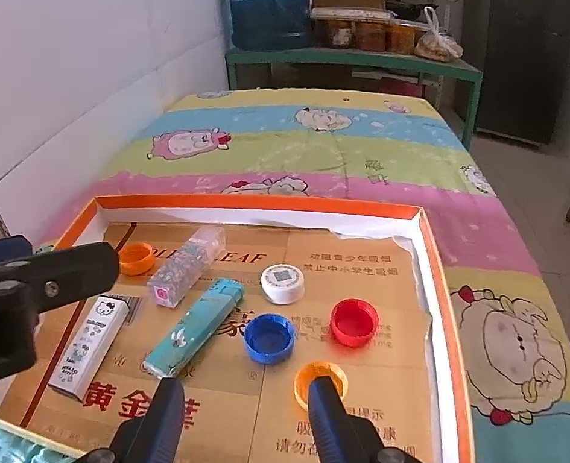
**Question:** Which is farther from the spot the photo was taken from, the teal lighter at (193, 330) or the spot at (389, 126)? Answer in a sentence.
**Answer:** It's the spot at (389, 126).

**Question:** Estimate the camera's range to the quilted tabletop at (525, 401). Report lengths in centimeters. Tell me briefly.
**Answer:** 18.9 cm or so.

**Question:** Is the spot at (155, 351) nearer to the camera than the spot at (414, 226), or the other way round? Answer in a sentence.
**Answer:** The spot at (155, 351) sits closer.

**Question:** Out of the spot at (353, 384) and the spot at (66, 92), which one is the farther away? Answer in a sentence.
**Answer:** The spot at (66, 92) is the farther one.

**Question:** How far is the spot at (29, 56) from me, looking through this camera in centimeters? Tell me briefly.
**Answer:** Maybe 30.9 cm.

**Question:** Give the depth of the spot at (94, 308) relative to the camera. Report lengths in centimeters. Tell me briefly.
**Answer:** 23.3 cm from the camera.

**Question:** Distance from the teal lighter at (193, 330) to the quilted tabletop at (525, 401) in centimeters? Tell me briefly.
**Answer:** Close to 22.6 cm.

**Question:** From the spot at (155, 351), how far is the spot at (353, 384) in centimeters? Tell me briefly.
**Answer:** About 12.2 cm.

